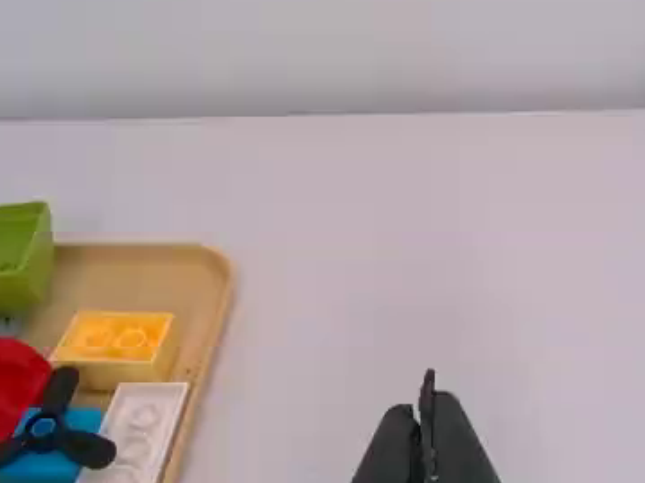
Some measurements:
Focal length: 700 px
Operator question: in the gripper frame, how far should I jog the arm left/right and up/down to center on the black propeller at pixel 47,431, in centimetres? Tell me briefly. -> The gripper should go 14.8 cm left and 14.0 cm down.
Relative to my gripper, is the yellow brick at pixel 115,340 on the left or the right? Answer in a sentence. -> With the gripper as reference, the yellow brick at pixel 115,340 sits to the left.
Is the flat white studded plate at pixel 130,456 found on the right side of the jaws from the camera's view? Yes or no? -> No
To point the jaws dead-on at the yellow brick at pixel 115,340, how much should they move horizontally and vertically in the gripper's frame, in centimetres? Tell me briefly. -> The gripper should go 14.2 cm left and 13.9 cm down.
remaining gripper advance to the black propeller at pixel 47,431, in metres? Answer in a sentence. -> Along the tool axis, the black propeller at pixel 47,431 sits beyond the tool tip by 0.135 m.
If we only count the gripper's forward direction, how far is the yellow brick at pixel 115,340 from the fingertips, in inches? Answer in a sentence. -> The approach-axis offset between the TCP and the yellow brick at pixel 115,340 is 7.5 in.
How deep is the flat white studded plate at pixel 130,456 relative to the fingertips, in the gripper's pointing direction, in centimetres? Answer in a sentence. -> The along-axis distance from the fingertips to the flat white studded plate at pixel 130,456 works out to 13.7 cm.
